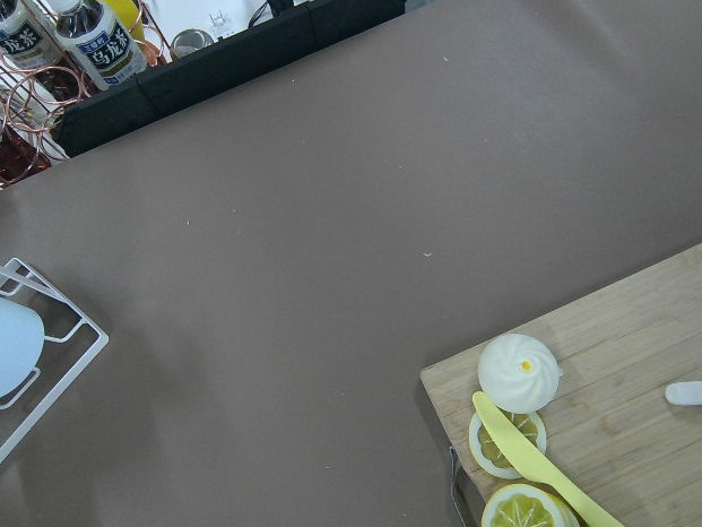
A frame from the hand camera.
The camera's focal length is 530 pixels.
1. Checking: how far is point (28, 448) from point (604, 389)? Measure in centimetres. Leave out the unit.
47.4
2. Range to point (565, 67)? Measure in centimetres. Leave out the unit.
52.7
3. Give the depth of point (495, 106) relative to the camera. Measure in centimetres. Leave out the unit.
51.9
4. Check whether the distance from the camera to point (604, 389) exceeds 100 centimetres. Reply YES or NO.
NO.
